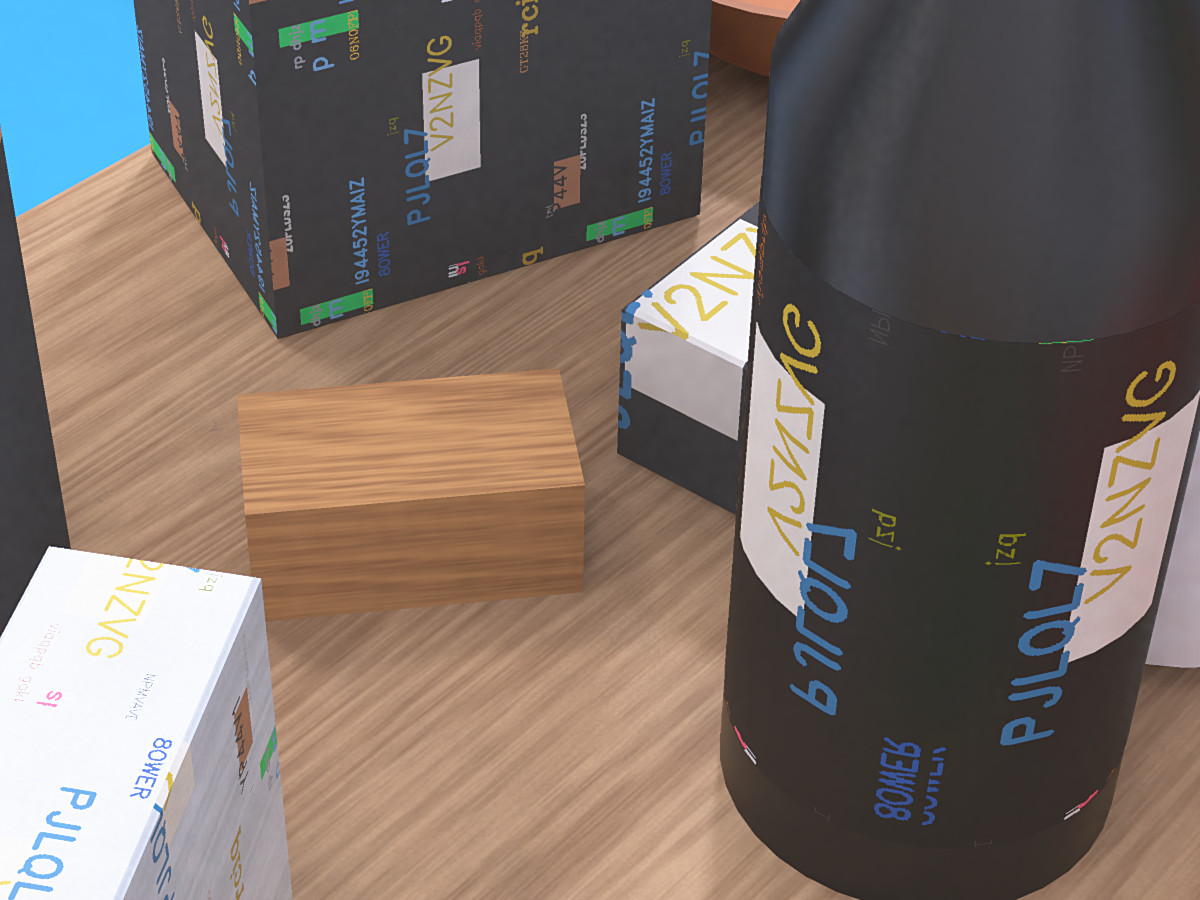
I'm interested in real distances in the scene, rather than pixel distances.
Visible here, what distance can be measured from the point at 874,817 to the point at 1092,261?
105 millimetres

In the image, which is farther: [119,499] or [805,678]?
[119,499]

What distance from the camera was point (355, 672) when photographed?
0.412 metres

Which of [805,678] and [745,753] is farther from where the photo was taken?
[745,753]

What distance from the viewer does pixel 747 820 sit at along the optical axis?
388 millimetres

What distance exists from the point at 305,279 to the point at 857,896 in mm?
168

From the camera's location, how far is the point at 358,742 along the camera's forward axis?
15.76 inches

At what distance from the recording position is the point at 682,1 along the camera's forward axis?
475mm

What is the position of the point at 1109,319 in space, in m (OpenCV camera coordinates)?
(0.063, -0.016, 0.303)

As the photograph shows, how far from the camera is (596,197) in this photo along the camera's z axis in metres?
0.495

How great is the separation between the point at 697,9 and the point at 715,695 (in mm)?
144

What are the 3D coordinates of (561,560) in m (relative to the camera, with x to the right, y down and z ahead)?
(-0.007, 0.019, 0.422)

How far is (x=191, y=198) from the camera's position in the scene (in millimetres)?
506

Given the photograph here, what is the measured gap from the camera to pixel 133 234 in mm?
504

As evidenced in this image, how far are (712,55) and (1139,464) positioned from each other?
0.257 m

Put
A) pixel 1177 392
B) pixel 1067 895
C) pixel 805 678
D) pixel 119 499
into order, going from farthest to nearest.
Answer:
1. pixel 119 499
2. pixel 1067 895
3. pixel 805 678
4. pixel 1177 392

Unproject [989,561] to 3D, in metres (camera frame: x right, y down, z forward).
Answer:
(0.052, 0.015, 0.328)

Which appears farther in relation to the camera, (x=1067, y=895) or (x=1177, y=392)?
(x=1067, y=895)

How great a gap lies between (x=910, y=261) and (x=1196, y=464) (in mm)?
99

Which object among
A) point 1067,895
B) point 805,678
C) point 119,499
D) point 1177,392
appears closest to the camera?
point 1177,392

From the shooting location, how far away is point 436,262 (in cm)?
48.5

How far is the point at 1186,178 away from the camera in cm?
29.5

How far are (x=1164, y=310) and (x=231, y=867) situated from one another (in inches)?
5.52
